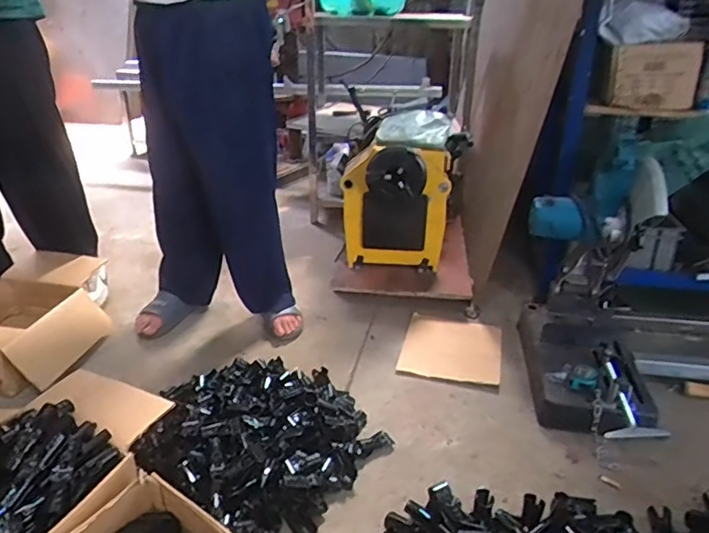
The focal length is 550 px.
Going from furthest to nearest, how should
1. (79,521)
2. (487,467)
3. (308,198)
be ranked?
(308,198) > (487,467) > (79,521)

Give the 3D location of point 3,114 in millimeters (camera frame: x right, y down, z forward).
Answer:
(-972, -421, 1525)

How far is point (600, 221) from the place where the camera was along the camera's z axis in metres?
1.45

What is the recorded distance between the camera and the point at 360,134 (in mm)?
2120

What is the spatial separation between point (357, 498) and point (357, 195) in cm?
91.9

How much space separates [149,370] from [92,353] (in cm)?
18.5

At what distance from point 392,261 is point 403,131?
40.9 cm

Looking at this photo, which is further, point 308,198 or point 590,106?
point 308,198

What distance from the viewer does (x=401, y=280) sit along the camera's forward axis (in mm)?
1764

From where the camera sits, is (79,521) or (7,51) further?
(7,51)

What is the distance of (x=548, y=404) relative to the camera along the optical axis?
126.6 cm

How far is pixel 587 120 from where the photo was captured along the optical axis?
187.9 cm

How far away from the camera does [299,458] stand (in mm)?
1064

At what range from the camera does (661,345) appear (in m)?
1.77

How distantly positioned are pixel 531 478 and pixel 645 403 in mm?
369

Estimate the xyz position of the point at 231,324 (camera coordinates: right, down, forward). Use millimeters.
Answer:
(-355, 167, 1597)

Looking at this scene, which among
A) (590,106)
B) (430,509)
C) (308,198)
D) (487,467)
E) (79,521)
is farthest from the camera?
(308,198)

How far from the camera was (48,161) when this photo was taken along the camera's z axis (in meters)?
1.58

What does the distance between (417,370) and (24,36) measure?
1367mm

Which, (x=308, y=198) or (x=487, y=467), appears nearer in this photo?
(x=487, y=467)

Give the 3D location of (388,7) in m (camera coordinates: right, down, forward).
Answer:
(0.153, -1.176, 2.506)

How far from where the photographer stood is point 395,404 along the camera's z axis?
127.8cm

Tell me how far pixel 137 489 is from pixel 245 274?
0.70 metres
